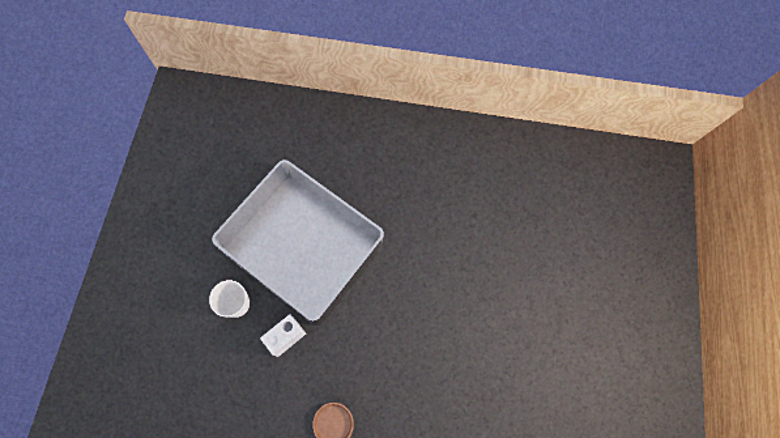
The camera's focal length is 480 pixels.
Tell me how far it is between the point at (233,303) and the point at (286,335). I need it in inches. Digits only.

5.3

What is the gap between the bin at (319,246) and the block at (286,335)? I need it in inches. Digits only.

0.5

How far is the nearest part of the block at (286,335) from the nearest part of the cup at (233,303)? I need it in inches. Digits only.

2.2

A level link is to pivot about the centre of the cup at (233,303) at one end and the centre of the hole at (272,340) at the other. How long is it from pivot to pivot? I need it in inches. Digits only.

4.1

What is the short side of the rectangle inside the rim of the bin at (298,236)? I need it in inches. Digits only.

7.5

